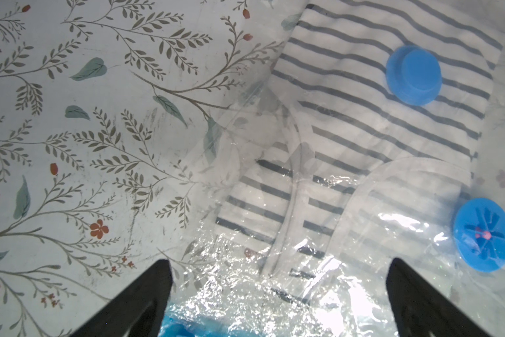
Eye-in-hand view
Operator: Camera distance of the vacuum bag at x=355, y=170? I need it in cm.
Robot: 19.7
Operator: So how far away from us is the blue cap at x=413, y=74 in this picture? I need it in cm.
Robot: 20.0
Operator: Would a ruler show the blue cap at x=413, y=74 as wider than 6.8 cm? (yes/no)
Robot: no
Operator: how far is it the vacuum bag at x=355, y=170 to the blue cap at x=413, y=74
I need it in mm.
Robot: 98
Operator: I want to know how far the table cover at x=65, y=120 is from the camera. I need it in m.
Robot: 0.197
